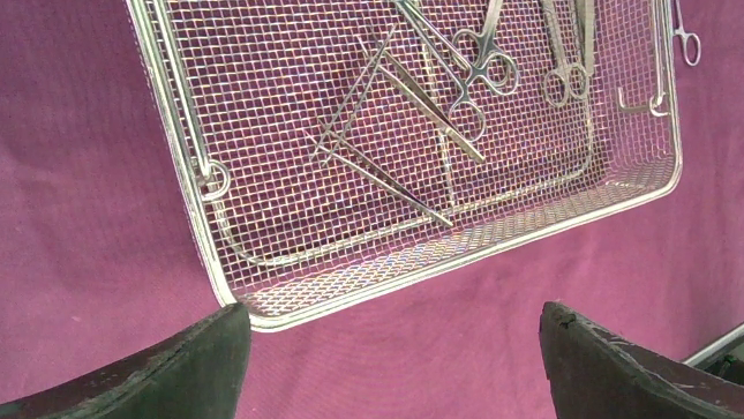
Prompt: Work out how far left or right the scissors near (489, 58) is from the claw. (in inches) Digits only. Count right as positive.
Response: 2.6

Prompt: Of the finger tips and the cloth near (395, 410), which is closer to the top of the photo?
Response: the finger tips

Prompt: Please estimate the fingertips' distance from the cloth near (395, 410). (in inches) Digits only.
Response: 8.4

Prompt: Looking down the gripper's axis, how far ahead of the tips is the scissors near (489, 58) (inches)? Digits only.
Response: 9.8

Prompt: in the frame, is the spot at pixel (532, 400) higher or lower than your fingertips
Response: lower

